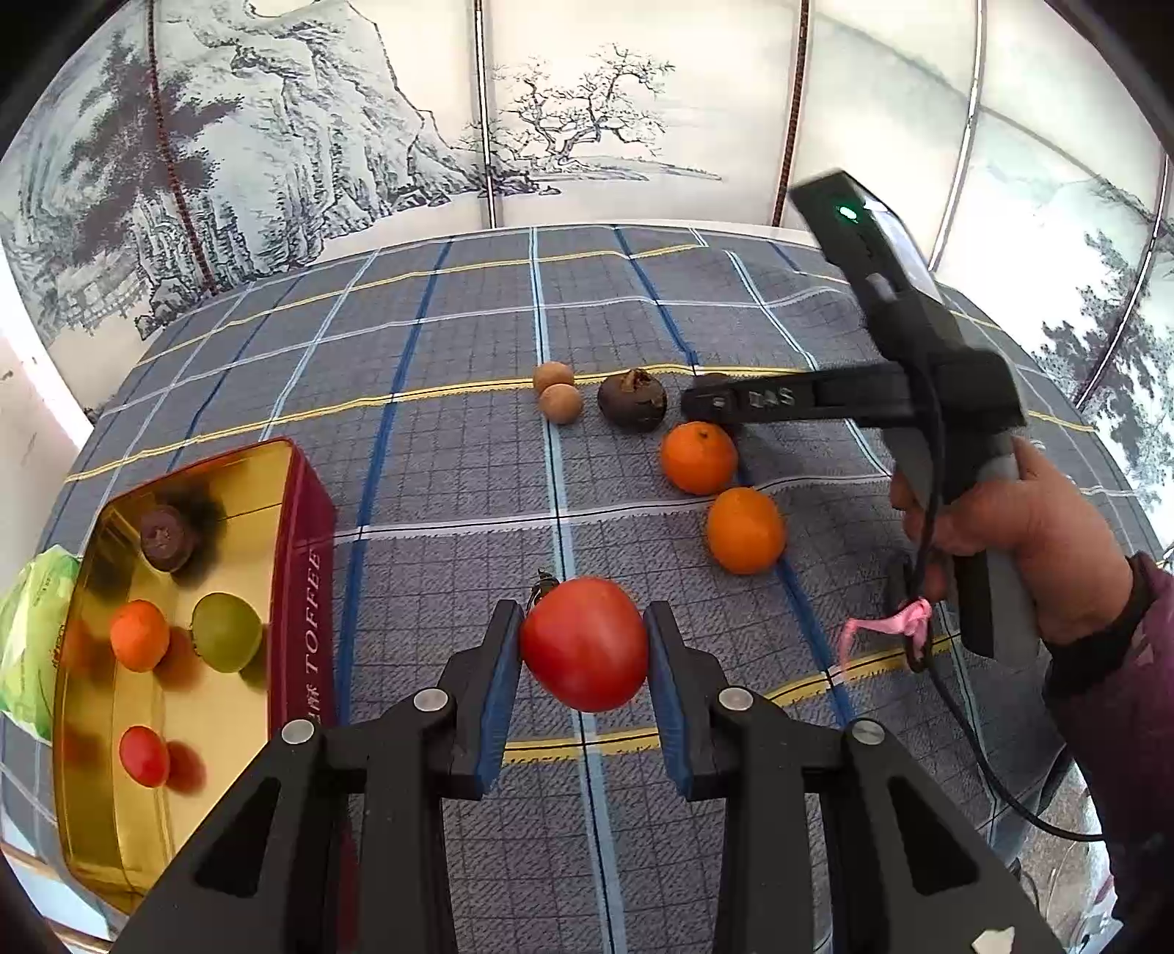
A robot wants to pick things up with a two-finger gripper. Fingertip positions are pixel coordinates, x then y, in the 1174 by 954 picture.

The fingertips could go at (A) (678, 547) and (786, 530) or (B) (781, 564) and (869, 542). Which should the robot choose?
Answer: A

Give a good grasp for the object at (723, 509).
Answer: [[682, 517], [792, 575]]

